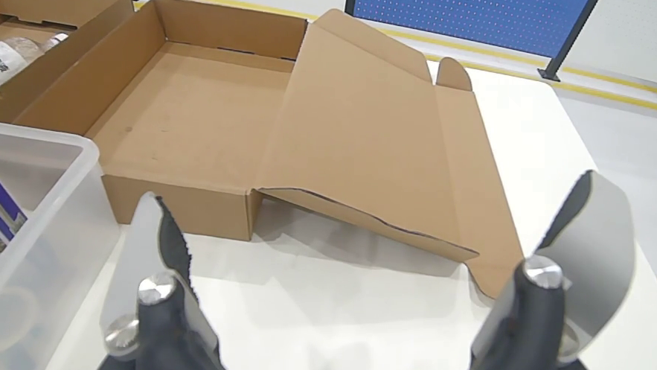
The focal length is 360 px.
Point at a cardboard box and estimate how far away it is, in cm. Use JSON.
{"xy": [196, 106], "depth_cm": 43.0}
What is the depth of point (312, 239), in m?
0.332
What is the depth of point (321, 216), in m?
0.350
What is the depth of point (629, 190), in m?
1.743
